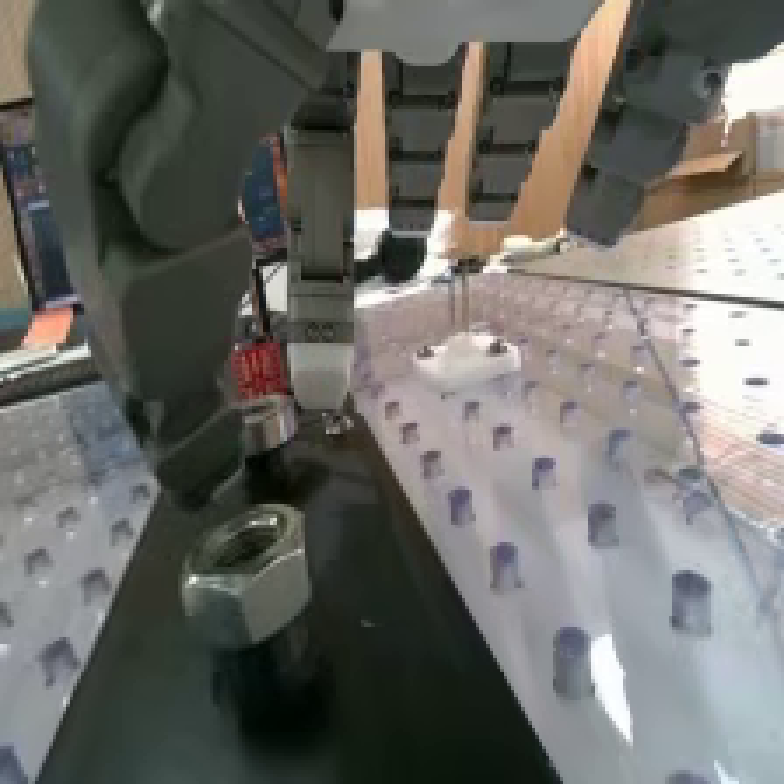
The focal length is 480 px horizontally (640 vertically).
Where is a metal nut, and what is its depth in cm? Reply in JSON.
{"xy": [246, 579], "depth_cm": 6.9}
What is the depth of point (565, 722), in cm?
7.1
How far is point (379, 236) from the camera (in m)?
1.023
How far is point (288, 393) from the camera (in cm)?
19.9
